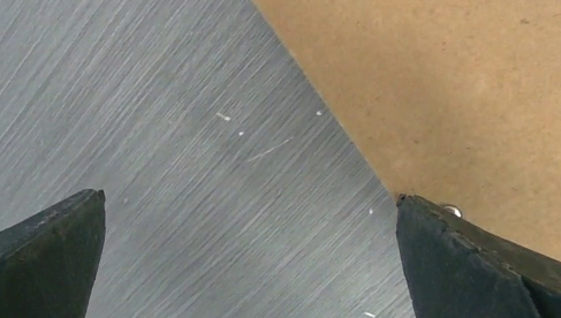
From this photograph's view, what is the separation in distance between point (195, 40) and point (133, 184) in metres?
0.117

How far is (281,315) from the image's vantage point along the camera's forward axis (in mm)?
352

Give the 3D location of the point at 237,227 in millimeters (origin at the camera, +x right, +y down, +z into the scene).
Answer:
(-31, 48, 353)

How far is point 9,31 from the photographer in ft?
1.247

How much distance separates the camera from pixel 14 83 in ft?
1.260

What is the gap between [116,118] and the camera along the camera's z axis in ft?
1.202

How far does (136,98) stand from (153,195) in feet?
0.238

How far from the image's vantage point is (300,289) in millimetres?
347

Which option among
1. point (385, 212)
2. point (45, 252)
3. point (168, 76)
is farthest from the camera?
point (168, 76)

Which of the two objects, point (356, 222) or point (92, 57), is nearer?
point (356, 222)

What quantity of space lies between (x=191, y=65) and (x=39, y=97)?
13.1 cm

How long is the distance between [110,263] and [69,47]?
0.552ft

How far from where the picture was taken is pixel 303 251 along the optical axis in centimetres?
34.4

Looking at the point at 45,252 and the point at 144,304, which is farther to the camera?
the point at 144,304

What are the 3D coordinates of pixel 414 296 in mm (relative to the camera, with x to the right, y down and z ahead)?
(35, 36, 134)

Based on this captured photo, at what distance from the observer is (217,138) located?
1.148ft

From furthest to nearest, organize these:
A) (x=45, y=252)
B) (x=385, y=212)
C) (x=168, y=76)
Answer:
(x=168, y=76) > (x=385, y=212) > (x=45, y=252)

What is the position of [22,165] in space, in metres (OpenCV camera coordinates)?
(-0.208, 0.005, 0.390)

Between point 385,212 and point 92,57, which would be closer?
point 385,212

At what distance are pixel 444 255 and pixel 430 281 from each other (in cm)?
1.2

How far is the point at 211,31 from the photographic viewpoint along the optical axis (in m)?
0.343

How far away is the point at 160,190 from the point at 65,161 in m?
0.084

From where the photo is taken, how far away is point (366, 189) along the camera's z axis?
1.083 ft
